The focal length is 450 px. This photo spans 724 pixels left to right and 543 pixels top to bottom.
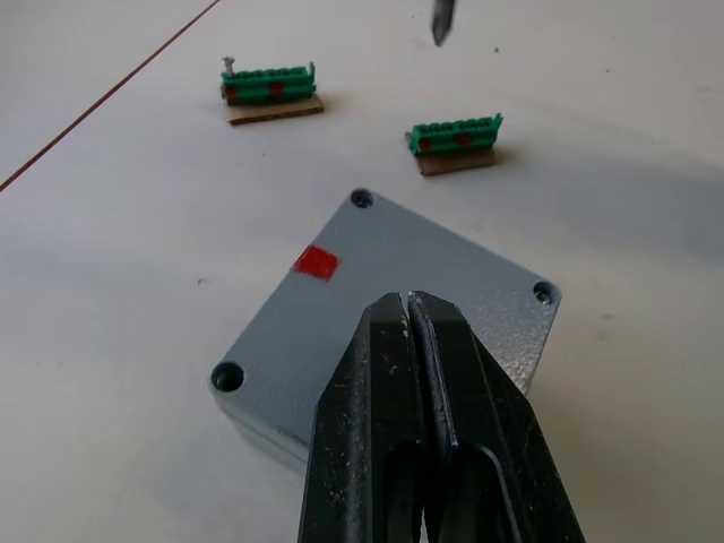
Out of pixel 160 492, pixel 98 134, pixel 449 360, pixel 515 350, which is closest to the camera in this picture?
pixel 449 360

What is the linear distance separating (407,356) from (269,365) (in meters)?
0.053

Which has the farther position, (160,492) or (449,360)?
(160,492)

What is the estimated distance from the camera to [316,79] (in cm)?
25.4

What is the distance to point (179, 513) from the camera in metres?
0.136

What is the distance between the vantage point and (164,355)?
16.1 centimetres

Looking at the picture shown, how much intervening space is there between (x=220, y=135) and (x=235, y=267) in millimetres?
80

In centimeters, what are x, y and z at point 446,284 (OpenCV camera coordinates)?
(2.4, 0.4, 12.7)

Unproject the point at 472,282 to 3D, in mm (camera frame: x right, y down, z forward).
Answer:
(32, 4, 128)

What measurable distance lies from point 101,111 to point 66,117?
0.053 ft

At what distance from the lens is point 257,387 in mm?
108

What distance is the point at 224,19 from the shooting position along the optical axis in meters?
0.275

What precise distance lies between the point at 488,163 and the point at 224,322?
0.152m

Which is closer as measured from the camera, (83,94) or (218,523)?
(218,523)

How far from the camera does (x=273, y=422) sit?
10.4cm

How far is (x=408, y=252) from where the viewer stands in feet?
0.433

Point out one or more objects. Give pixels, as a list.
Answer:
- box (389, 286)

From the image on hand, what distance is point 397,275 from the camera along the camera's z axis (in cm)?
12.8
